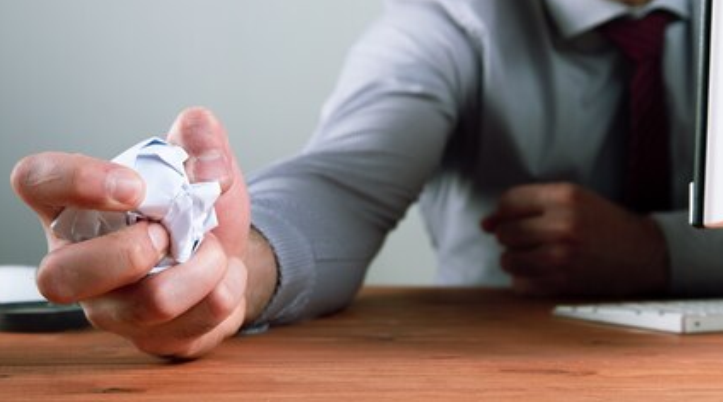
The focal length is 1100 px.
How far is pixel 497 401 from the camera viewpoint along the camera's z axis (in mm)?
616

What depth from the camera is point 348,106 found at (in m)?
1.29

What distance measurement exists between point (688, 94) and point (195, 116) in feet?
3.01

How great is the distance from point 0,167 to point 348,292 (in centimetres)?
175

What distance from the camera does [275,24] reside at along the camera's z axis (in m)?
2.58

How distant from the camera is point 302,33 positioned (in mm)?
2587

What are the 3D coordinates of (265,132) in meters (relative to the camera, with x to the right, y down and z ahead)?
(-0.23, -0.16, 2.60)

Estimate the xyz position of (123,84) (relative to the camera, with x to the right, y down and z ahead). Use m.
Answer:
(-0.55, -0.27, 2.55)

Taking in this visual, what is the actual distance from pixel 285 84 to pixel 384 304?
154 cm

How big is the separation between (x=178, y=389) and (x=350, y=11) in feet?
6.65

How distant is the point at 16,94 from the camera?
254cm

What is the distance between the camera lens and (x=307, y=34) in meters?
2.59

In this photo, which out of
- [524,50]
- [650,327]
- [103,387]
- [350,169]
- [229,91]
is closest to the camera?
[103,387]

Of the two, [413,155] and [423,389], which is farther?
[413,155]

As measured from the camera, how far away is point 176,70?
255 centimetres

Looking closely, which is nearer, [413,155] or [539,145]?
[413,155]

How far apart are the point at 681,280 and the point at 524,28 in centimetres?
40

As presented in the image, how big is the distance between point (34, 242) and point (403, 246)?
2.88ft

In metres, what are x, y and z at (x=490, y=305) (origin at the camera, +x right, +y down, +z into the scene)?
(0.13, 0.11, 1.11)

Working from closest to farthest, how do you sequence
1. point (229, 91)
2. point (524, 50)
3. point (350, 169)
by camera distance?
1. point (350, 169)
2. point (524, 50)
3. point (229, 91)

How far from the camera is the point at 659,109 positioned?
4.73 feet

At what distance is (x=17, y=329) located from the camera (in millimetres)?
862

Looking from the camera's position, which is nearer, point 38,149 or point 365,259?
point 365,259
